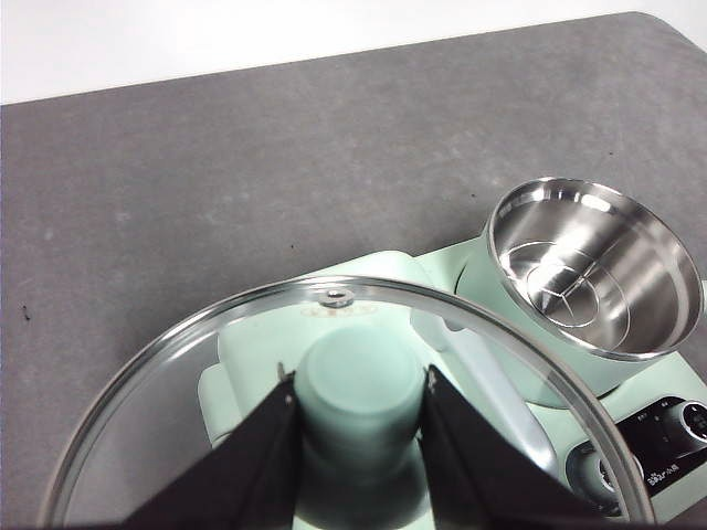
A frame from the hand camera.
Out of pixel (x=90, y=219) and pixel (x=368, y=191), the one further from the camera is pixel (x=368, y=191).
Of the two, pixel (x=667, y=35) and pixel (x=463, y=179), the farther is pixel (x=667, y=35).
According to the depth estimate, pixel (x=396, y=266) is 0.40 m from the camera.
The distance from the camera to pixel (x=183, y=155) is 0.55 m.
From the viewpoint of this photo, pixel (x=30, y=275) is 0.44 m away.
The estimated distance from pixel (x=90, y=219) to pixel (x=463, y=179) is 0.40 m.
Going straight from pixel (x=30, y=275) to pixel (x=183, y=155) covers 0.20 m.
